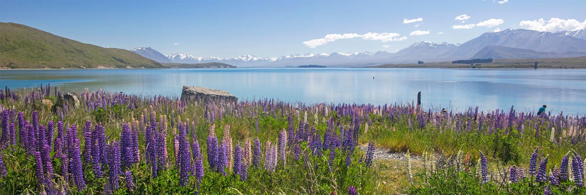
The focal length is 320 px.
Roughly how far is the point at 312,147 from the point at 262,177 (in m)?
1.00

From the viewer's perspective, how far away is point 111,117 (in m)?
8.56

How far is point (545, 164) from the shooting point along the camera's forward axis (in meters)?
3.64

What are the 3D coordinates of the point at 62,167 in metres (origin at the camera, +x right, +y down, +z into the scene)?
(-2.25, 0.68, 3.10)

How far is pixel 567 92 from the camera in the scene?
35.0 meters

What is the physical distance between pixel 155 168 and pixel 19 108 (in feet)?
25.8

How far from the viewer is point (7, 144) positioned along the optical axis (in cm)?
439

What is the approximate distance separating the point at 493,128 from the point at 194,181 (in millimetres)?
9043

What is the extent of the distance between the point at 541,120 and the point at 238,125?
11.4 m

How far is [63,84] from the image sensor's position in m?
39.2

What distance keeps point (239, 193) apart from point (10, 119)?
5.36m

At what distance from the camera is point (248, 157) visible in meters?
4.05

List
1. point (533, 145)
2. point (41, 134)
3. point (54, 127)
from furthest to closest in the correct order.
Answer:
point (533, 145)
point (54, 127)
point (41, 134)

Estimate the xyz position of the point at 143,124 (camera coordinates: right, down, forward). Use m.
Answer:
(-3.19, 0.58, 6.78)

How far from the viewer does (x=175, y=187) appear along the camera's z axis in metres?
3.26

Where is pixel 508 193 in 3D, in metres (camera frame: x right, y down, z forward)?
(2.45, 1.09, 3.61)

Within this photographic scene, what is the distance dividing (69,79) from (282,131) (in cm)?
6443

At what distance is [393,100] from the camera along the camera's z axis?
30703 mm

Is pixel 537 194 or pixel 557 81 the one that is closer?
pixel 537 194

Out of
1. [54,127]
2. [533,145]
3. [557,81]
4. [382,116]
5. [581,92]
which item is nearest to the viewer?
[54,127]

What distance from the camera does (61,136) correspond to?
3.92 m

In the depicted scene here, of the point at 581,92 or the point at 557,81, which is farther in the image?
the point at 557,81
